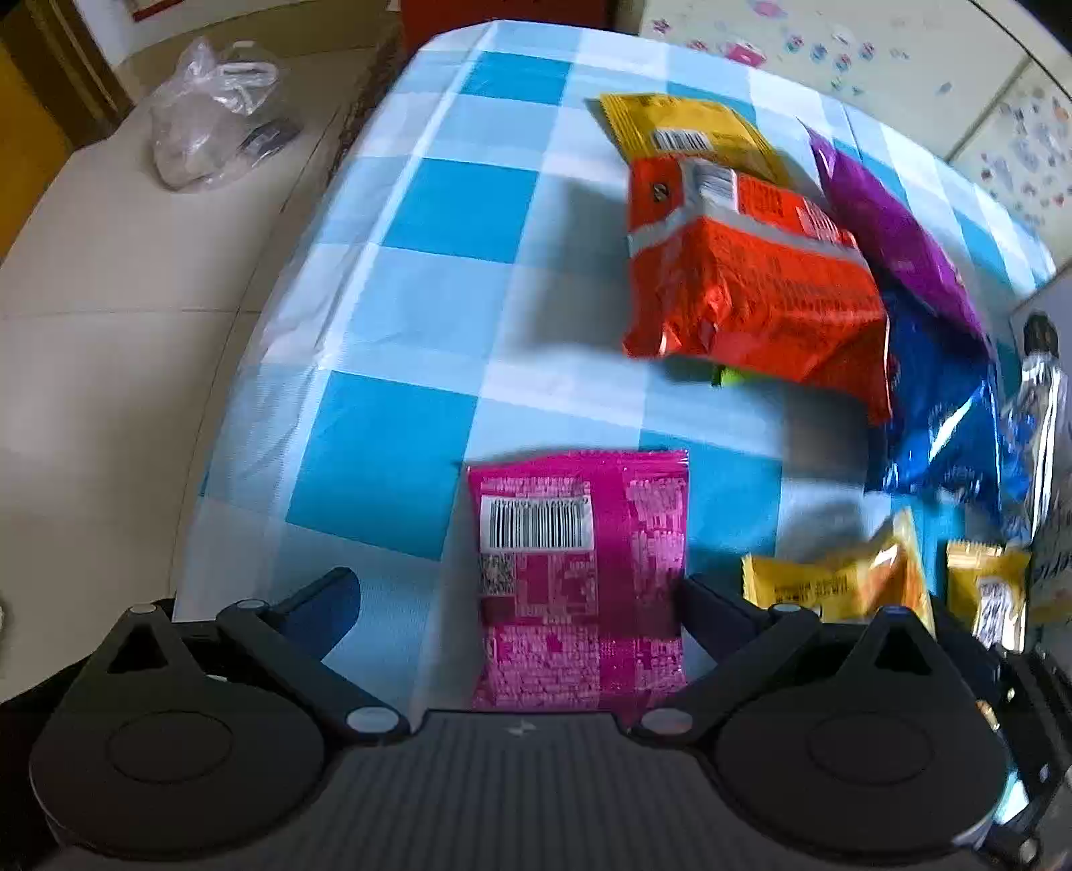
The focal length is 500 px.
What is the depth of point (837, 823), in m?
0.035
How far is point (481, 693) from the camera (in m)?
0.136
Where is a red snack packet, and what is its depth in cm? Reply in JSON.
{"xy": [746, 277], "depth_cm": 12.5}
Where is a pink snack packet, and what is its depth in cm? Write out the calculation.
Position in the image: (582, 537)
Endpoints: (482, 589), (673, 587)
Size in pixels = sqrt((673 - 482)^2 + (589 - 587)^2) = 191 px
Actual size ≈ 5.7 cm
Distance from the camera = focal length * actual size / size in pixels = 500 * 5.7 / 191 = 14.9 cm
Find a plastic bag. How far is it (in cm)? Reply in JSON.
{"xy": [221, 116], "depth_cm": 42.3}
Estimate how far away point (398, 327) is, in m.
0.169
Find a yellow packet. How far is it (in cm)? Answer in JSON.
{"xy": [653, 125], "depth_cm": 18.5}
